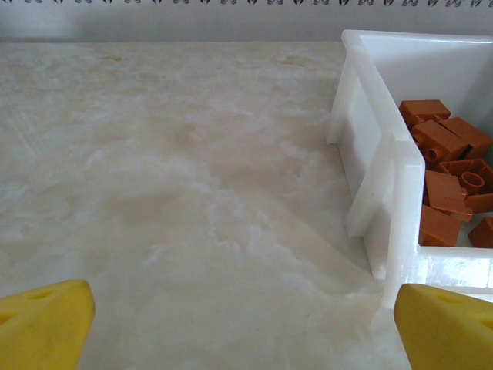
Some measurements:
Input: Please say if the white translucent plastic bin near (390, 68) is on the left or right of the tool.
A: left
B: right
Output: B: right
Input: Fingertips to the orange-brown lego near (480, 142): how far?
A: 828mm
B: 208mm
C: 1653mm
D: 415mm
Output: B: 208mm
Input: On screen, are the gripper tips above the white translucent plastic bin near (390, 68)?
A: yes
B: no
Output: B: no
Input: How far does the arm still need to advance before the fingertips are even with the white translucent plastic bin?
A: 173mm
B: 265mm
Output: A: 173mm
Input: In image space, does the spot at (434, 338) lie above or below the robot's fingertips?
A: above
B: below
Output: B: below
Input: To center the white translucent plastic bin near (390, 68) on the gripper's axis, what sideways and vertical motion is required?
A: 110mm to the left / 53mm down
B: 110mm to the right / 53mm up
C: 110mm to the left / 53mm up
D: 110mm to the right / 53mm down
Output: B: 110mm to the right / 53mm up
